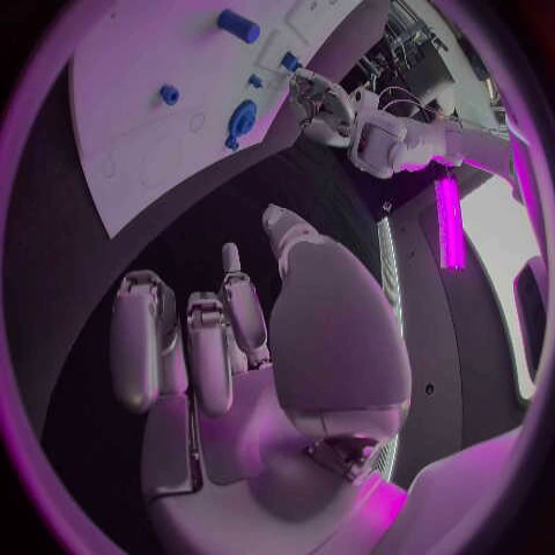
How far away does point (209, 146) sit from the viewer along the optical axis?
0.216 meters

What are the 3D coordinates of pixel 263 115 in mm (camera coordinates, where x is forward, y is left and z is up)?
(270, 21, 282)

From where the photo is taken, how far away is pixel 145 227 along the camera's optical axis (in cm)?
22.0

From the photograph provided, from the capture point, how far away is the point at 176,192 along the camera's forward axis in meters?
0.251

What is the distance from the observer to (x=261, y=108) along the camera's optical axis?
0.807ft

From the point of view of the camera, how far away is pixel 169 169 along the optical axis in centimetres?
17.3

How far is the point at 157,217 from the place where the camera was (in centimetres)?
24.0

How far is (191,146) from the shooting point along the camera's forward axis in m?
0.179

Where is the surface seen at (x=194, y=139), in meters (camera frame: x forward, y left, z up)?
(0.174, 0.111, 0.158)

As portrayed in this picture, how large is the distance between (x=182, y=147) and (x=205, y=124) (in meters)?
0.043

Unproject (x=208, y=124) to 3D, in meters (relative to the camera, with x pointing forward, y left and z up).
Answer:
(0.175, 0.093, 0.178)

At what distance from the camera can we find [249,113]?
211mm

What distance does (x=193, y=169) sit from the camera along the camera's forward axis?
8.84 inches
